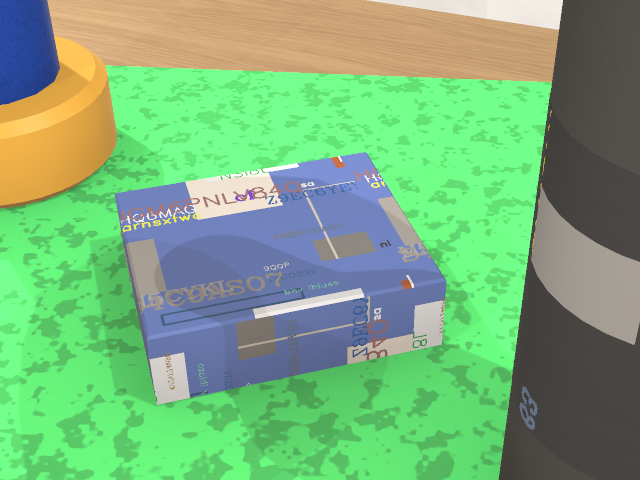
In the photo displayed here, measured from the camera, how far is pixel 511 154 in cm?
39.4

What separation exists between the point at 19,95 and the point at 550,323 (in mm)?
233

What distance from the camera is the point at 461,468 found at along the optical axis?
0.267m

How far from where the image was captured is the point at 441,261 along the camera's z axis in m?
0.340

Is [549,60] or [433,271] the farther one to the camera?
[549,60]

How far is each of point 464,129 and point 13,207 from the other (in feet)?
0.591

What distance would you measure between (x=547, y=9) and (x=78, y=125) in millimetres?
396

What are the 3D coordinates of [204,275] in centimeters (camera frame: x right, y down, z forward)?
(-3.4, 1.0, 29.3)

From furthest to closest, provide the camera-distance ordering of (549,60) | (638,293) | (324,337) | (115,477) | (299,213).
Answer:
(549,60)
(299,213)
(324,337)
(115,477)
(638,293)

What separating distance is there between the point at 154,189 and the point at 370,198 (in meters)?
0.071

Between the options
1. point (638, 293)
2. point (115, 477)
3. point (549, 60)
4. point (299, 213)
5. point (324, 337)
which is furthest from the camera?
point (549, 60)

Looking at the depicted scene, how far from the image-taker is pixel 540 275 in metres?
0.204

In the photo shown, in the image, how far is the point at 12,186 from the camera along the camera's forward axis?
0.361 m

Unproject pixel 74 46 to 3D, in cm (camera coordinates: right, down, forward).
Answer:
(-9.8, -7.7, 39.9)

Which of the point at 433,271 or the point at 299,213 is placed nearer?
the point at 433,271

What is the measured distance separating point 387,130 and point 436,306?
5.22 inches

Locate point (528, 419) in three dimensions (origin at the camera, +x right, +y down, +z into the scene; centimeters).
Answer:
(4.7, 4.0, 22.4)

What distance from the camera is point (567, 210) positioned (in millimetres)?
188

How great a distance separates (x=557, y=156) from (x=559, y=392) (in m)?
0.052

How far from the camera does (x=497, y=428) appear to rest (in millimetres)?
278

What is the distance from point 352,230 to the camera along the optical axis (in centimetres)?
31.0

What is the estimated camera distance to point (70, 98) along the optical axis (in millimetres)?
364

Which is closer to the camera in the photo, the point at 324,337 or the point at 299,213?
the point at 324,337
